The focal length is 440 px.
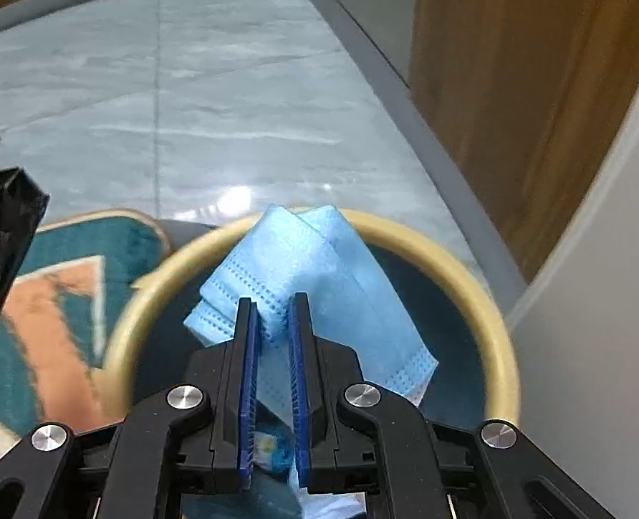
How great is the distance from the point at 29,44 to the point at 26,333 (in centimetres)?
128.3

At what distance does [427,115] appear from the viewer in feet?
2.043

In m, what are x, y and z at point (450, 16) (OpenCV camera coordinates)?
(0.170, -0.292, 0.469)

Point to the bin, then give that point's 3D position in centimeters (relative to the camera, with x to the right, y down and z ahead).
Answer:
(501,361), at (11.4, 6.6, 25.6)

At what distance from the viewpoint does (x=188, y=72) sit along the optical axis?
2.962 feet

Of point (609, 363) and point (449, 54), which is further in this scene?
point (449, 54)

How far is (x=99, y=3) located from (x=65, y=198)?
0.979 meters

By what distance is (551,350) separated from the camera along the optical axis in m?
0.276

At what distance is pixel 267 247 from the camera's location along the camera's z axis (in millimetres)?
140

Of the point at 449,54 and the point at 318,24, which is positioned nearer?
the point at 449,54

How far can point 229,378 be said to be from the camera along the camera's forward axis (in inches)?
3.41

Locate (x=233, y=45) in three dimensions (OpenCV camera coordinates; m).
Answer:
(-0.204, -0.516, 0.964)

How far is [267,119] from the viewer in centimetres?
79.5

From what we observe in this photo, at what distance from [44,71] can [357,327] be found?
4.074ft

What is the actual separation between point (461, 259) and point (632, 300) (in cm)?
42.4

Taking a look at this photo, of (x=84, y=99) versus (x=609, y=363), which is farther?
(x=84, y=99)

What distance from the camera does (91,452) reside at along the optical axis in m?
0.069

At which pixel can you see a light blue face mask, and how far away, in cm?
(311, 275), 13.4 cm

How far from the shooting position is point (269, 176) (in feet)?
2.332
